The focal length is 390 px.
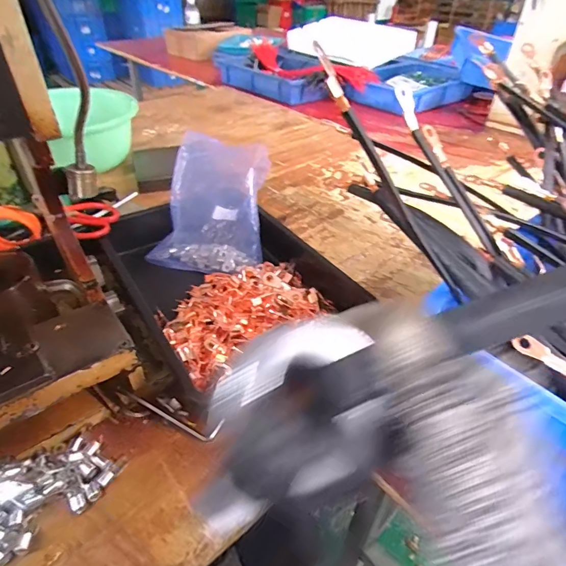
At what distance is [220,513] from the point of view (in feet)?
0.483

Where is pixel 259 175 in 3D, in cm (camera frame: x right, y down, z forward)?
(-3.6, -16.9, 61.7)

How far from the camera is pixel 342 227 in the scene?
72.0 centimetres

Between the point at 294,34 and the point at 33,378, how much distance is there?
1663mm

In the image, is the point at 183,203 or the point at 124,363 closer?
the point at 124,363

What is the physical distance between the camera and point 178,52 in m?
1.911

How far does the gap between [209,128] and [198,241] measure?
50.8 cm

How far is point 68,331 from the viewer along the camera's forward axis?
0.411 metres

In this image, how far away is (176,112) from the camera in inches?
48.44

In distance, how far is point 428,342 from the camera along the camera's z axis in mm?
152

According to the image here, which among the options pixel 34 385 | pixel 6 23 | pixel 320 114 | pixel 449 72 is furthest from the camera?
pixel 449 72

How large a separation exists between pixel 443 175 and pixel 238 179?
1.246 feet

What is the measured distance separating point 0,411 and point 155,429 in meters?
0.139

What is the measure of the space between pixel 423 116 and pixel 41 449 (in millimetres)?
1394

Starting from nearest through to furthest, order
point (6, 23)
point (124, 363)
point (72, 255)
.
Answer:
1. point (6, 23)
2. point (124, 363)
3. point (72, 255)

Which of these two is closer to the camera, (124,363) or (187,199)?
(124,363)

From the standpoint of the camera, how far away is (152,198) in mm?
723

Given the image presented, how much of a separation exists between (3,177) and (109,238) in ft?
0.791

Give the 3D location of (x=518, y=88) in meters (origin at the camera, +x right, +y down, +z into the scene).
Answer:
(0.308, -0.254, 0.514)

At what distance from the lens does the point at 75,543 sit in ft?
1.093

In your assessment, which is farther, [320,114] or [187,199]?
[320,114]

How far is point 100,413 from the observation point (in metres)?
0.418

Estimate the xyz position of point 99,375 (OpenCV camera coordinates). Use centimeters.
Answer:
(-18.1, 9.1, 38.8)
